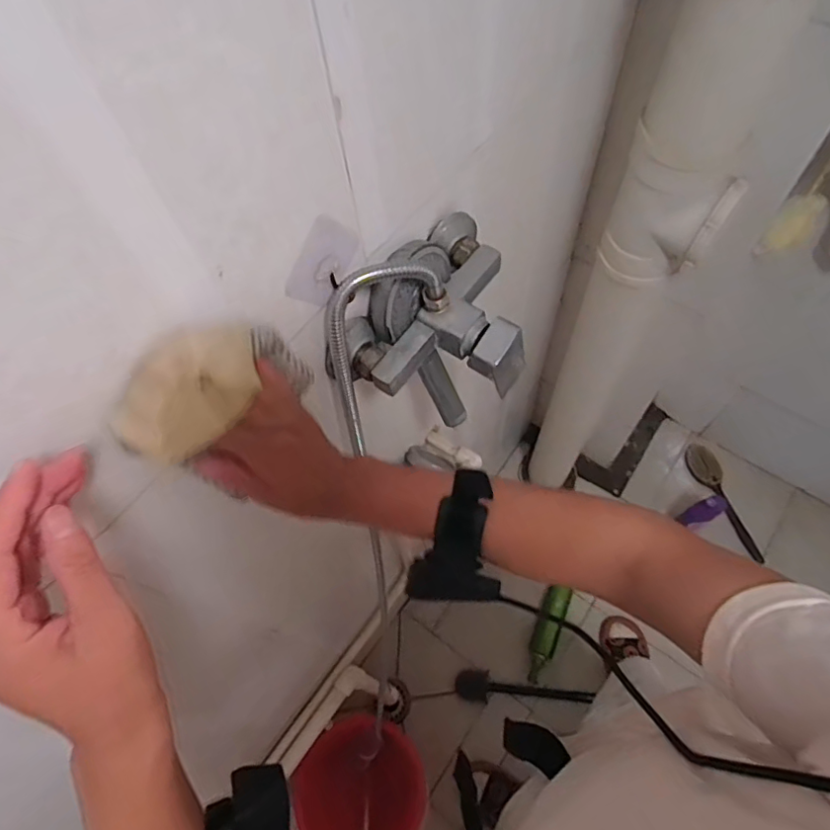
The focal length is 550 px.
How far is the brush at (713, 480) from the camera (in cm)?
163.0
